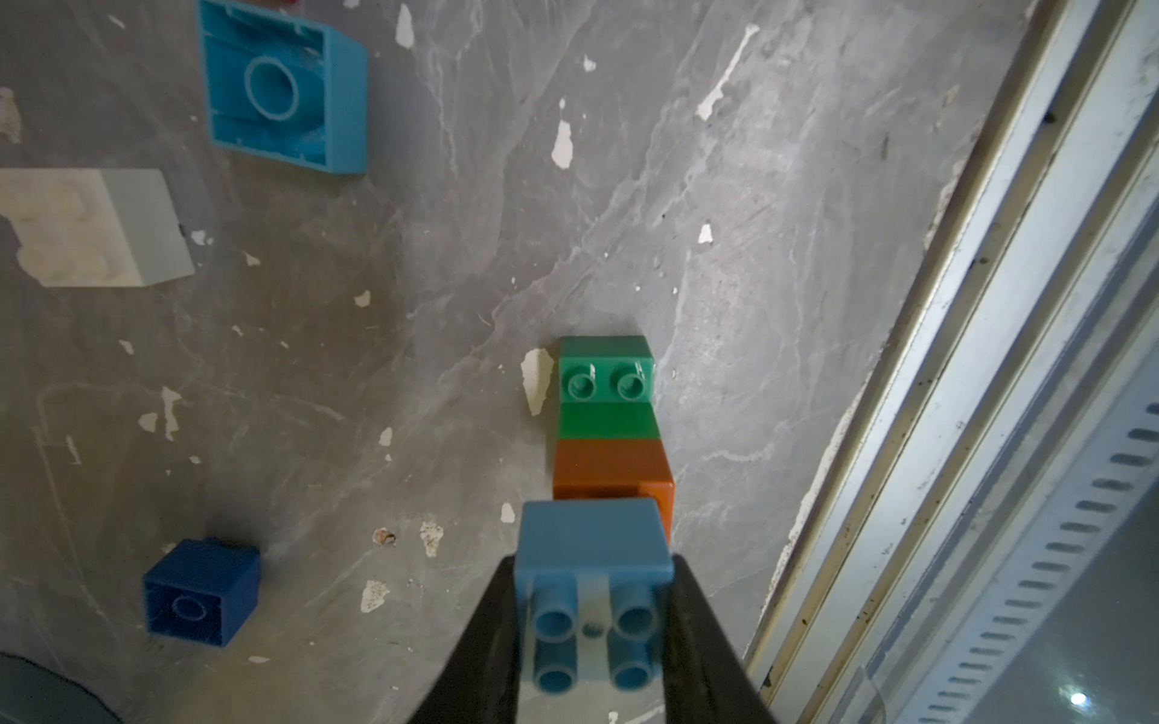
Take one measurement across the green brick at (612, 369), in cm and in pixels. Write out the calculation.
True size ≈ 3.0 cm
Edges: (559, 369), (653, 369)
Size in pixels = 653 - 559 = 94 px
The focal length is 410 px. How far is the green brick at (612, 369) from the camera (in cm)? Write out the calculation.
Distance from the camera = focal length · true size / size in pixels = 410 · 3.0 / 94 = 13.1 cm
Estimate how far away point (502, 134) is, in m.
0.13
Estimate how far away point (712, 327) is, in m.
0.15
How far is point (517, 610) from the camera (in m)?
0.08
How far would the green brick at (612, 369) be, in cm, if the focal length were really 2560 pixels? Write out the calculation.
Distance from the camera = focal length · true size / size in pixels = 2560 · 3.0 / 94 = 81.7 cm
